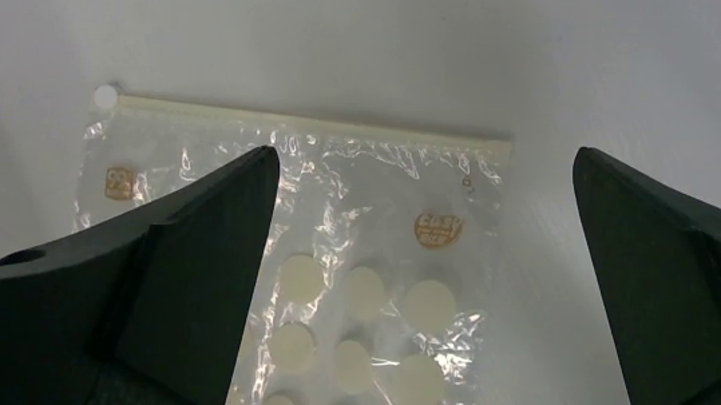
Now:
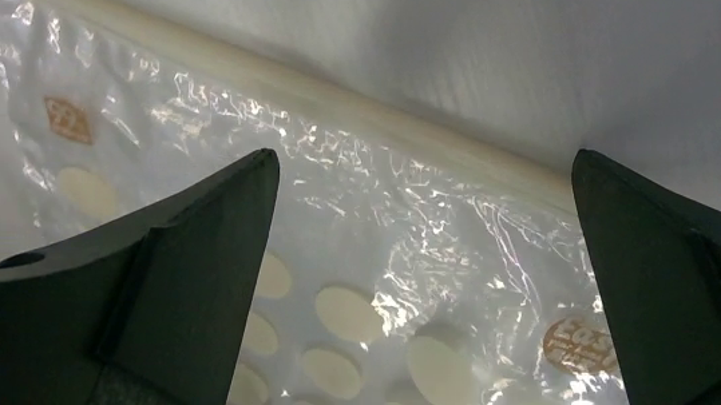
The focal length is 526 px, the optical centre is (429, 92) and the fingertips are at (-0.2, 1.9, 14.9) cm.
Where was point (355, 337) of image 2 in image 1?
[306, 298]
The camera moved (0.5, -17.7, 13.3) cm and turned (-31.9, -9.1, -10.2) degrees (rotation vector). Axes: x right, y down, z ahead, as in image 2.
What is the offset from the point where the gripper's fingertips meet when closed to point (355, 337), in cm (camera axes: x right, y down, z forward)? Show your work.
In image 1: (306, 298)
Lens distortion: small
With the camera's turn undone = (306, 298) rotated by (31.9, 9.1, 10.2) degrees = (390, -22)
Disparity in y = -22 - 337 = -359 px
Pixels from centre = -22 - 92 = -114 px
Depth = (focal length · move down - pixels from centre · move ahead) / disparity = (526 · (-17.7) - (-114) · 13.3) / (-359) = (-9310.2 - (-1516.2)) / (-359) = -7794 / (-359) = 21.7 cm
Right of the camera = (x - centre x) · depth / focal length = (355 - 429) · 21.7 / 526 = -3.1 cm
Down from the camera = (y - centre y) · depth / focal length = (337 - 92) · 21.7 / 526 = 10.1 cm
From the fingertips = (right, down, depth) - fingertips = (-3.1, 10.1, 21.7) - (-0.2, 1.9, 14.9) = (-2.9, 8.2, 6.8) cm
Is that point where the fingertips would close? no
